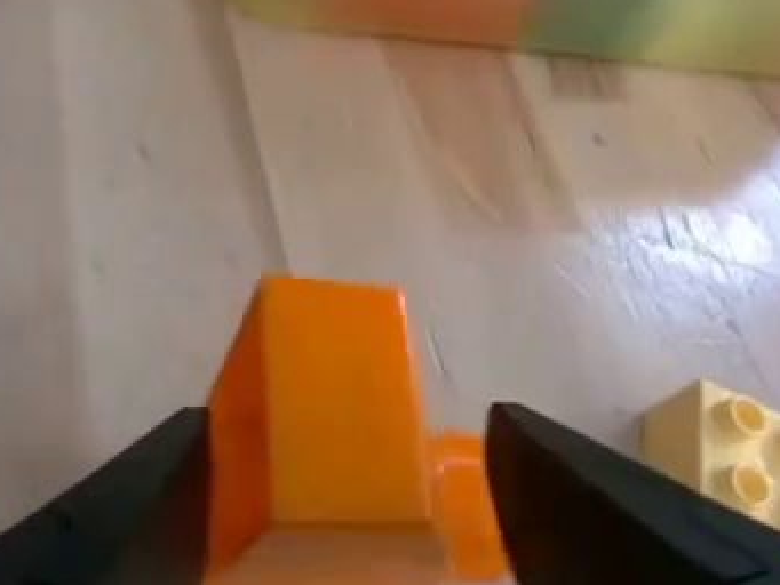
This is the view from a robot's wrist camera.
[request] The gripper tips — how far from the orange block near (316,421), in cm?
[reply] about 2.7 cm
